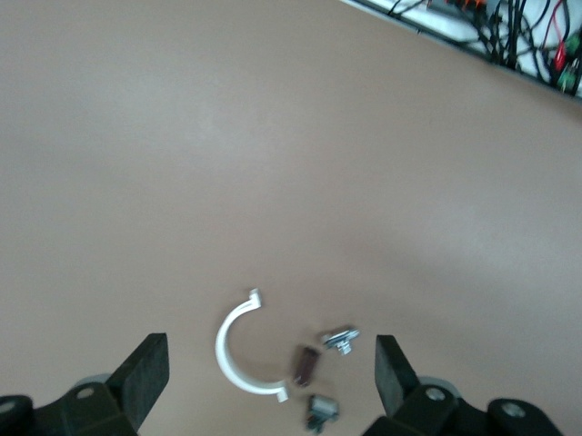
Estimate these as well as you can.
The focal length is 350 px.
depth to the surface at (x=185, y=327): 0.620 metres
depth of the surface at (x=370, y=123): 0.575 metres
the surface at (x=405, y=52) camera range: 0.561 metres
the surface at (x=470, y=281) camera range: 0.600 metres
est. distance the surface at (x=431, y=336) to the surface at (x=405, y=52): 0.479 metres
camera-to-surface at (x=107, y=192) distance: 0.597 metres
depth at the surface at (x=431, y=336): 0.611 metres
